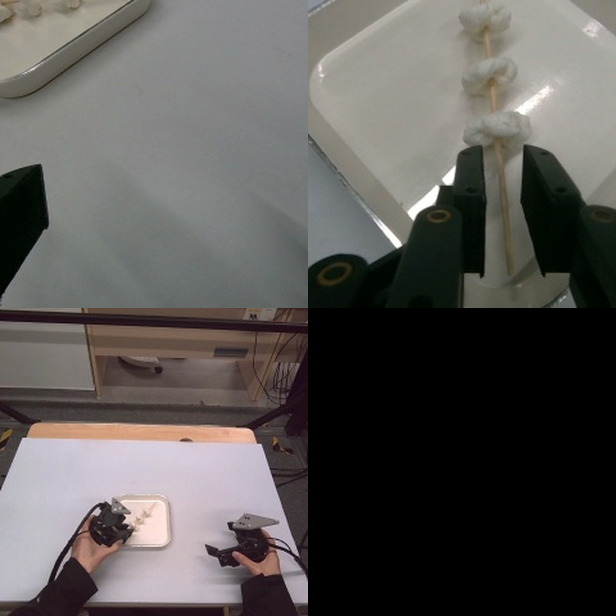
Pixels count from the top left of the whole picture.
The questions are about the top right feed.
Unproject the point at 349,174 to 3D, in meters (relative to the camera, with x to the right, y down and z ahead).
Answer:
(-0.042, 0.008, 0.111)

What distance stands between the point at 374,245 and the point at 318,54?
9.1cm

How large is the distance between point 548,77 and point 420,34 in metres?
0.07

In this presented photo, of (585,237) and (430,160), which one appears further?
(430,160)

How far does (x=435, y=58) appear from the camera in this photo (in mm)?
142

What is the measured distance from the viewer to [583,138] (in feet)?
0.42

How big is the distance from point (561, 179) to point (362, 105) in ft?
0.32

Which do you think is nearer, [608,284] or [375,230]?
[608,284]

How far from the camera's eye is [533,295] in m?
0.10

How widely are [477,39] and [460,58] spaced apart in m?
0.01

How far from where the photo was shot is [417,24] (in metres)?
0.15

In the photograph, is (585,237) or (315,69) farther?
(315,69)

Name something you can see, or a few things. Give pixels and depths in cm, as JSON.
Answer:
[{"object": "skewer", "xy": [501, 187], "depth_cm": 12.1}]

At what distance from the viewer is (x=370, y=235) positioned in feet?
0.38

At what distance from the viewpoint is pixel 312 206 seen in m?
0.12

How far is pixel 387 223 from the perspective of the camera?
102mm

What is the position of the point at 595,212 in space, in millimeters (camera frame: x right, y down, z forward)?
(30, 13, 64)

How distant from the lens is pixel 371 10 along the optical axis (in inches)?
5.63
